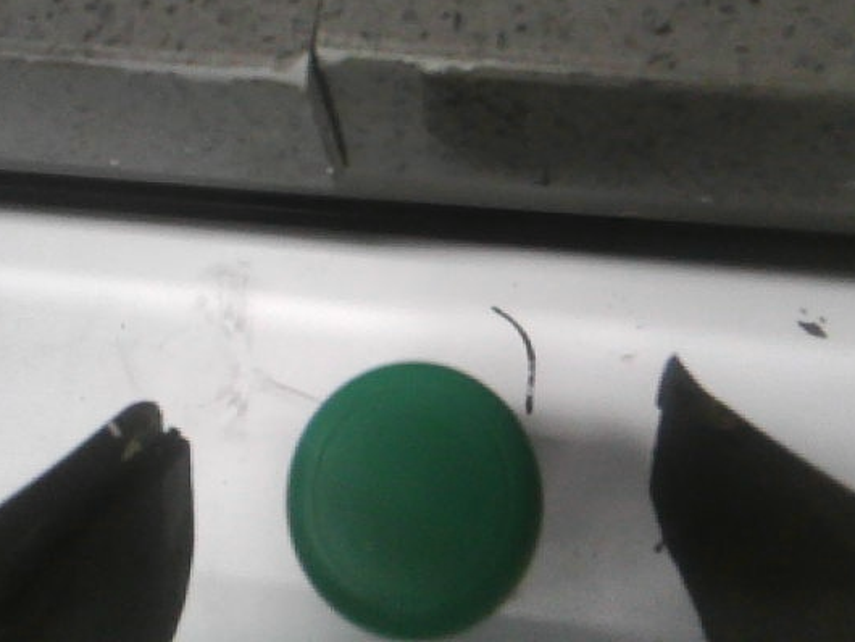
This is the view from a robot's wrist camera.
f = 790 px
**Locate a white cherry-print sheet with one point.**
can't see any white cherry-print sheet

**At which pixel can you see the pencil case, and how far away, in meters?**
no pencil case in view

